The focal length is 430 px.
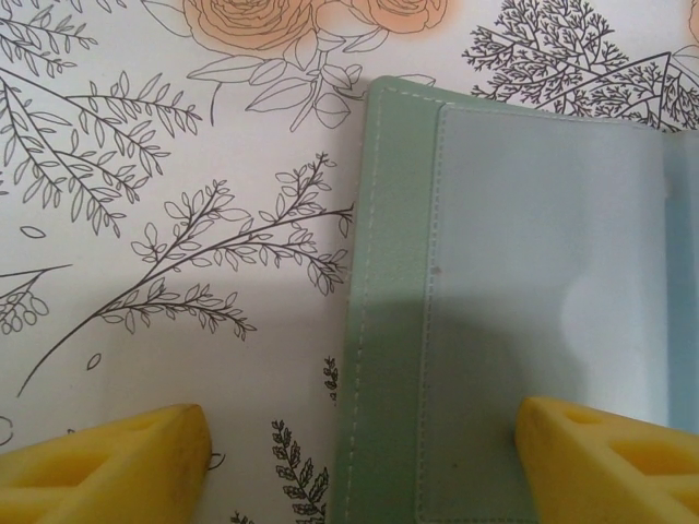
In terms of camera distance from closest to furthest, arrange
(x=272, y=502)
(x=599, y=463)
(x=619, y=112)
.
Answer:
1. (x=599, y=463)
2. (x=272, y=502)
3. (x=619, y=112)

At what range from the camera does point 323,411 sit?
97mm

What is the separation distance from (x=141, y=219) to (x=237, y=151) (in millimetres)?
28

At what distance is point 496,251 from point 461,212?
13 millimetres

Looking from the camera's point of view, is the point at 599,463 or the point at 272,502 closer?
the point at 599,463

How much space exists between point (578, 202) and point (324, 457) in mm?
88

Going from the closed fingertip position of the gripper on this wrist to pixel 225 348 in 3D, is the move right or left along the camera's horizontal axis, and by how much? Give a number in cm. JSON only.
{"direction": "left", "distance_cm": 3.1}

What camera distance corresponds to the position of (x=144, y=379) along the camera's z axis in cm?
9.5

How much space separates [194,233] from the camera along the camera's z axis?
0.102 meters

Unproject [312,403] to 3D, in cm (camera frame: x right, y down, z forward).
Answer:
(-0.9, 3.2, 9.8)

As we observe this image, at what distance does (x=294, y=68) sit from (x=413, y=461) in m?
0.101

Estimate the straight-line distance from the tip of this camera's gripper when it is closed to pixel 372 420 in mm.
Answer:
3

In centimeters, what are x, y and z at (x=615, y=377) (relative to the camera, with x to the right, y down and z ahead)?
(6.3, 2.7, 10.1)

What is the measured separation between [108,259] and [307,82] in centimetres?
6.6

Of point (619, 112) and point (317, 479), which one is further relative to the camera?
point (619, 112)

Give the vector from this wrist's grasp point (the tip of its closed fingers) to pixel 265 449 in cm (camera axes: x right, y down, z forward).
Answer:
(-2.1, 0.7, 0.1)

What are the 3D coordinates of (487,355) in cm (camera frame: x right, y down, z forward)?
(3.1, 2.2, 9.9)

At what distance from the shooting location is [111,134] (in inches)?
4.10

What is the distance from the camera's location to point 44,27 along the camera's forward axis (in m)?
0.108

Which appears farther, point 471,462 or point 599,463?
point 471,462

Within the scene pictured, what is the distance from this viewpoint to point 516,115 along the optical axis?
0.112 metres

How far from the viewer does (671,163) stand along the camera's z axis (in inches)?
4.50

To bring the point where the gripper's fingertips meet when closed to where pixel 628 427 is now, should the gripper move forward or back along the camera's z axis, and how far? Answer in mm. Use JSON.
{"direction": "back", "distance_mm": 17}

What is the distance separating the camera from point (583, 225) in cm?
10.6

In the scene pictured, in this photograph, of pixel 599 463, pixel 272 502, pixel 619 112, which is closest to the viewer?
pixel 599 463

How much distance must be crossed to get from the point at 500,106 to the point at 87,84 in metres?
0.106

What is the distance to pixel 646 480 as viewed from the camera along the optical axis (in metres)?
0.057
